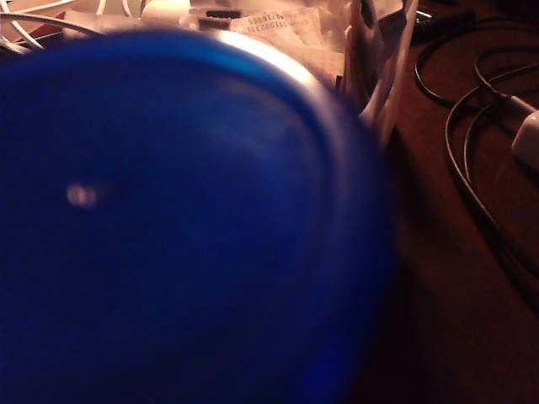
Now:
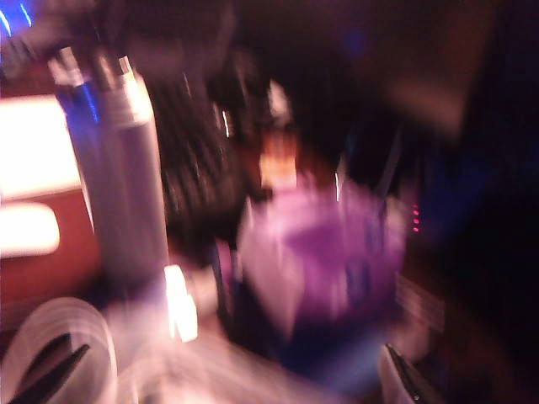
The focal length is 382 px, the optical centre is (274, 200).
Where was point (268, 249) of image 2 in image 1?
out of view
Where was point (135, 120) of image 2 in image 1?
out of view
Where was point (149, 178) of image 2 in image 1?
out of view
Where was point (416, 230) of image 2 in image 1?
out of view
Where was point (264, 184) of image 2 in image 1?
out of view
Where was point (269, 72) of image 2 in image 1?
out of view
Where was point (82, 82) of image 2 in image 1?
out of view
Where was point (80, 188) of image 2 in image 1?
out of view
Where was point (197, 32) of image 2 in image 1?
out of view
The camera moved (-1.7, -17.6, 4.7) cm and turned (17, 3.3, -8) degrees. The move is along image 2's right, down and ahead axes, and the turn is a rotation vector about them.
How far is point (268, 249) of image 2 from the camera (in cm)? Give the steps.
In image 1: out of view, so can't triangulate
Estimated depth ≈ 32.8 cm
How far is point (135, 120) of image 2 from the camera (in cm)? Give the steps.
In image 1: out of view, so can't triangulate
Estimated depth ≈ 30.5 cm
